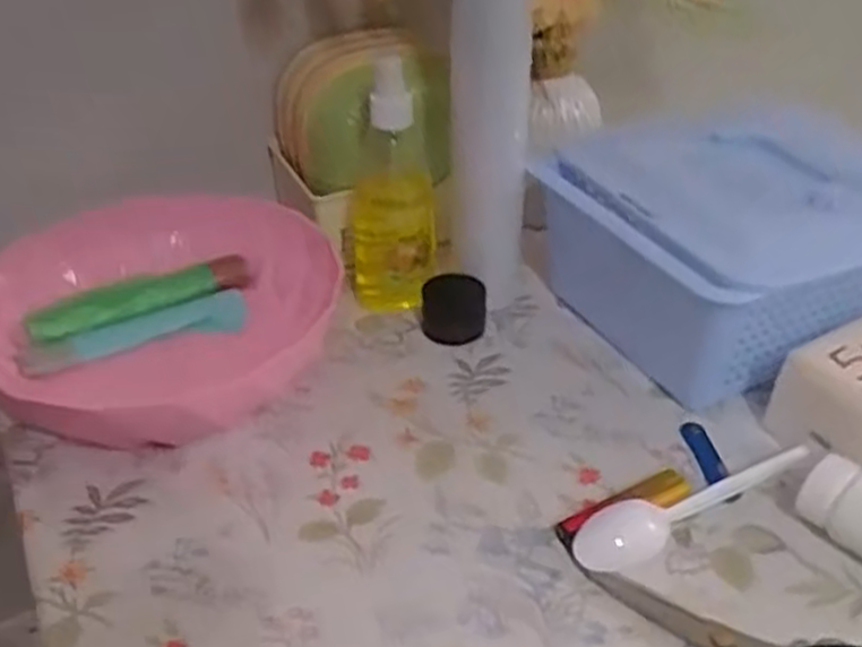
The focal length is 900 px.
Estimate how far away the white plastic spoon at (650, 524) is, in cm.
49.0
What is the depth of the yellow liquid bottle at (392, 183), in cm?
61.6
